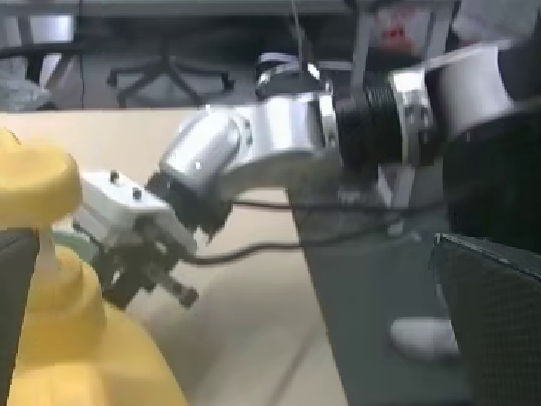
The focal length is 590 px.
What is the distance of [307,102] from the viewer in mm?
386

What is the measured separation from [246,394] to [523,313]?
0.315m

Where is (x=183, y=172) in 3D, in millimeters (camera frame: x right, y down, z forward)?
(-54, -19, 359)

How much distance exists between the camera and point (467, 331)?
94mm

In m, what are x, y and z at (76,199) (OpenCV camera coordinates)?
(-0.060, -0.001, 0.176)

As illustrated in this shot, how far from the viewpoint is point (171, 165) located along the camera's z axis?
14.22 inches

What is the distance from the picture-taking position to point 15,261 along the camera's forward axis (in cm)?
8.6

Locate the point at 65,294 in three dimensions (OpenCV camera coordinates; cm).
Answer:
(-6.8, 3.0, 18.6)

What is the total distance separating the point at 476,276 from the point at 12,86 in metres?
1.057

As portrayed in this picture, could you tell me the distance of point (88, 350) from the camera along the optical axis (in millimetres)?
191

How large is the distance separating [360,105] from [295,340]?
0.167m

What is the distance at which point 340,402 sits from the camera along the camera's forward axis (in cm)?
37.1

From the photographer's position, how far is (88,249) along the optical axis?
320mm

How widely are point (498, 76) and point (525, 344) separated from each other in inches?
12.84

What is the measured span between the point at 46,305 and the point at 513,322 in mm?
146

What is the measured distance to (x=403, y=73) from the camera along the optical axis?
1.306ft

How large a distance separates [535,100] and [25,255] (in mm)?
342

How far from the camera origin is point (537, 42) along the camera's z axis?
13.86 inches
